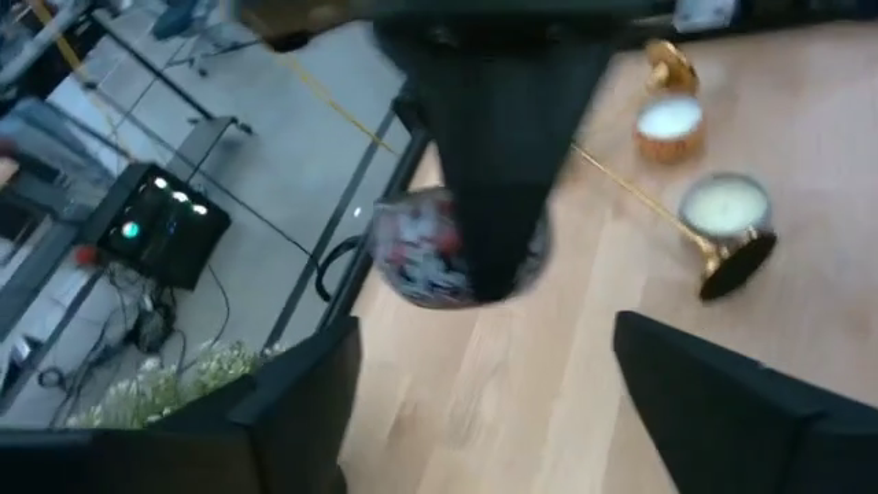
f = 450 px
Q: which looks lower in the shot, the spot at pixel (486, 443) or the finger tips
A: The spot at pixel (486, 443) is lower in the shot.
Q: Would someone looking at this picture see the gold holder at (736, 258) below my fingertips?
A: No.
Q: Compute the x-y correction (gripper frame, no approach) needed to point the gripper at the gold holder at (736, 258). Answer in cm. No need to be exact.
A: Move 19 centimeters right and 5 centimeters down.
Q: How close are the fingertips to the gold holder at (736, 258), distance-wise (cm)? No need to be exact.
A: It measures 28 centimeters.
